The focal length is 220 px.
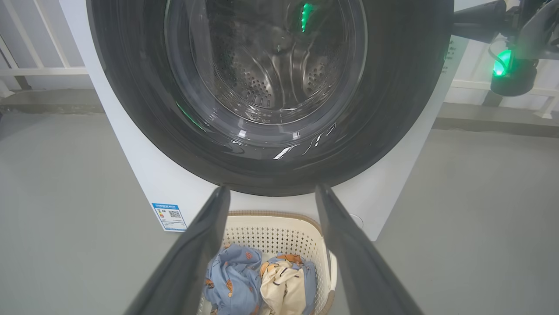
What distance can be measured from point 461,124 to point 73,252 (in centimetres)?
165.8

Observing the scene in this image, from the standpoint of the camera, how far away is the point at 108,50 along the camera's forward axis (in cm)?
28.1

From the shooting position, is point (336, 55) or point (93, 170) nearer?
point (336, 55)

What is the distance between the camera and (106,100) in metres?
0.353

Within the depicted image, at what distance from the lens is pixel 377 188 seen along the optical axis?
17.54 inches

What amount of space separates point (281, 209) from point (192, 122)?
0.268m

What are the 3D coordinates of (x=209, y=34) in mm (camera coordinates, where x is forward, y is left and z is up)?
(318, 106, 185)

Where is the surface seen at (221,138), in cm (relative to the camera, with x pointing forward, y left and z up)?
(38.2, 10.2, 3.3)

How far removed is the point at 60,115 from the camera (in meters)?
1.167

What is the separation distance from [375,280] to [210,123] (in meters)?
0.366

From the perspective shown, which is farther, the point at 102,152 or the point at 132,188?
the point at 102,152

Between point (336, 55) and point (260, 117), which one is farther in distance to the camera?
point (260, 117)

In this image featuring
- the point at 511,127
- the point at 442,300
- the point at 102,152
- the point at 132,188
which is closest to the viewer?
the point at 442,300

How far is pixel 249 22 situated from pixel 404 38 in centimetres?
21.0

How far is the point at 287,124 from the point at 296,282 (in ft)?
0.948

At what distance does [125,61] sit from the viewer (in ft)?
0.965

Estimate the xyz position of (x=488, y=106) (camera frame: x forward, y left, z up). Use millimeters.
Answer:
(1210, -1216, 294)

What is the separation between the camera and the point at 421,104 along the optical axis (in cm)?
28.5

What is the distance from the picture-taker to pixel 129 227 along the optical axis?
59.2cm

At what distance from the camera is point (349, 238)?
0.245 ft

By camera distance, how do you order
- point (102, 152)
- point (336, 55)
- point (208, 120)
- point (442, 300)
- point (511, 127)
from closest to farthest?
point (336, 55)
point (208, 120)
point (442, 300)
point (102, 152)
point (511, 127)

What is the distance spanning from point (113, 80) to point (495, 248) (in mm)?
926

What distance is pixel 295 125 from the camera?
39.6 centimetres
